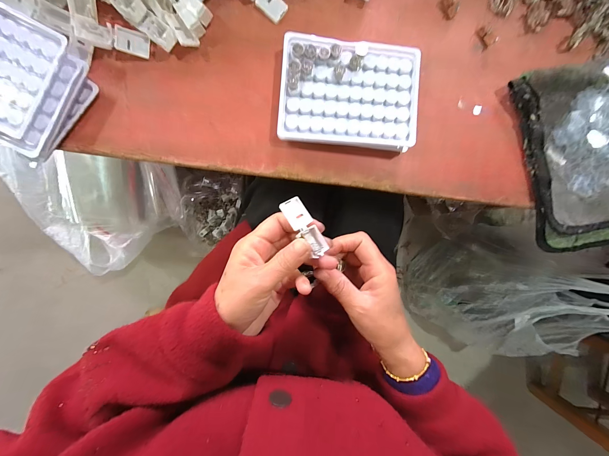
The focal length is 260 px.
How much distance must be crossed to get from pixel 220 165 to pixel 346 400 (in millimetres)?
258

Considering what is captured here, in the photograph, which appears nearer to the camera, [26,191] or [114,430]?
[114,430]

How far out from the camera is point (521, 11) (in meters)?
0.264

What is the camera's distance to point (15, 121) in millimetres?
220

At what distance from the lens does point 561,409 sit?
2.572 feet

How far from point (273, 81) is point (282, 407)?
0.975 ft

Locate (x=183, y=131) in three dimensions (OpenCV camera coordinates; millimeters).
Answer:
(-117, -93, 246)

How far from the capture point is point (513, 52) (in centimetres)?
26.7

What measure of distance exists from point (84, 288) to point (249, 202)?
2.443 ft

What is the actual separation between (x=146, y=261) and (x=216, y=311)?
787 mm

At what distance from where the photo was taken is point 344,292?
0.244m

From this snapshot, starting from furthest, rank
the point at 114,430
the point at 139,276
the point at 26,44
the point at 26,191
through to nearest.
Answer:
1. the point at 139,276
2. the point at 26,191
3. the point at 26,44
4. the point at 114,430

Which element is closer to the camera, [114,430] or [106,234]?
[114,430]

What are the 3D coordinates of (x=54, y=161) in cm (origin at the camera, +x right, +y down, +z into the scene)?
(-54.8, -14.7, 56.2)

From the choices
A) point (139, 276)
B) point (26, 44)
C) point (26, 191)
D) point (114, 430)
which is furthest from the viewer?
point (139, 276)

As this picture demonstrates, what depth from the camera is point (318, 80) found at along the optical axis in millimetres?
242

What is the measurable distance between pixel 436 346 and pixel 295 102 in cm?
93.0

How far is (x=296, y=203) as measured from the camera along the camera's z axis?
230 mm

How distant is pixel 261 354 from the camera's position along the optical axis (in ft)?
1.046

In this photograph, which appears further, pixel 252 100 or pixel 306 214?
pixel 252 100

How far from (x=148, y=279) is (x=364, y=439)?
0.869 metres

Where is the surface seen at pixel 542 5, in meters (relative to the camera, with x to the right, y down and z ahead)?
(0.239, -0.225, 0.258)

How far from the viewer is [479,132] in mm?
270
